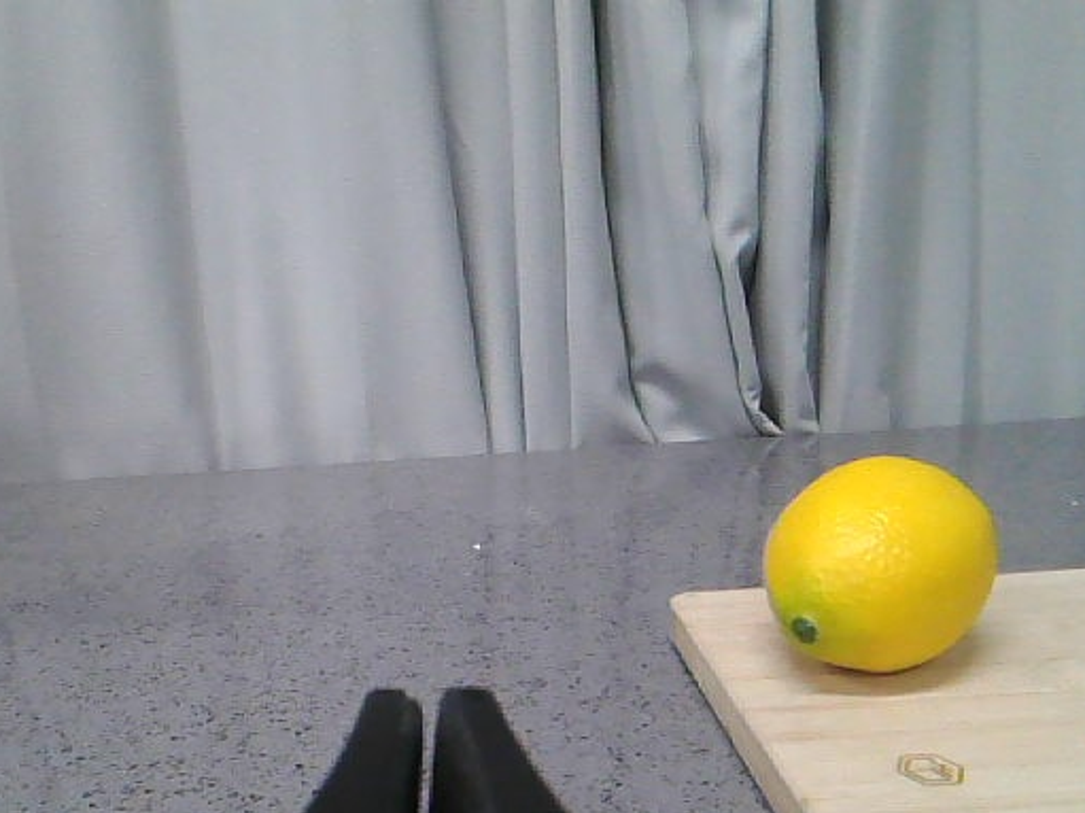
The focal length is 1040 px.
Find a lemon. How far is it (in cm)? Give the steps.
Location: (884, 550)
Edge pixels: (881, 457), (881, 671)
Apparent size = 671 - 457 = 214 px
True size ≈ 7.2 cm
Distance = focal length · true size / apparent size = 1040 · 7.2 / 214 = 35.0 cm
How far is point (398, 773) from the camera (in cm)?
9.3
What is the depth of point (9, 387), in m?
0.734
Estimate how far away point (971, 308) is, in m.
0.752
